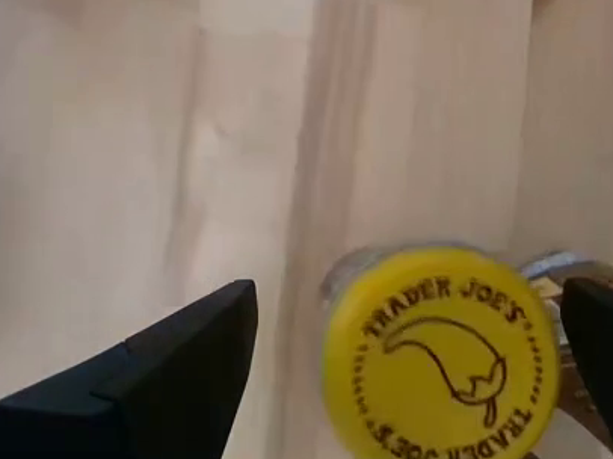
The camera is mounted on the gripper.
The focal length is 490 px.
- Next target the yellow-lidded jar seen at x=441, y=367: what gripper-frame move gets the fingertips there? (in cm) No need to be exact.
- Right by 1 cm, down by 0 cm, back by 2 cm
